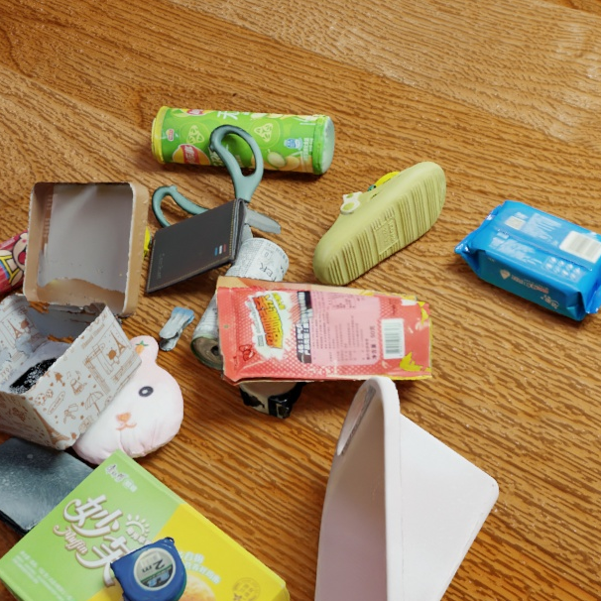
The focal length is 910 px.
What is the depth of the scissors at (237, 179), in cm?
107.2
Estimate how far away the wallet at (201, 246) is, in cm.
102.8
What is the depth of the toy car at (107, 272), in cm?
103.6
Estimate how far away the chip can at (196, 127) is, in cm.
112.4
